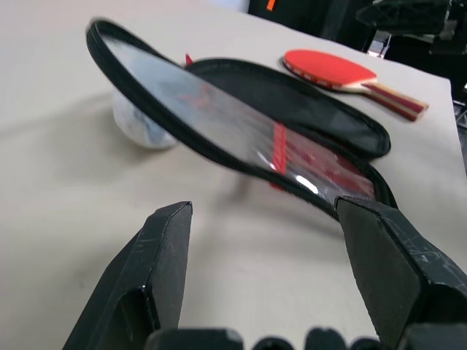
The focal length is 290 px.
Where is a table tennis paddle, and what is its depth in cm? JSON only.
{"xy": [331, 79], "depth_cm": 43.6}
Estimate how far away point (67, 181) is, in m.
0.18
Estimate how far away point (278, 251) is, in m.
0.18
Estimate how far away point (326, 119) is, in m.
0.33
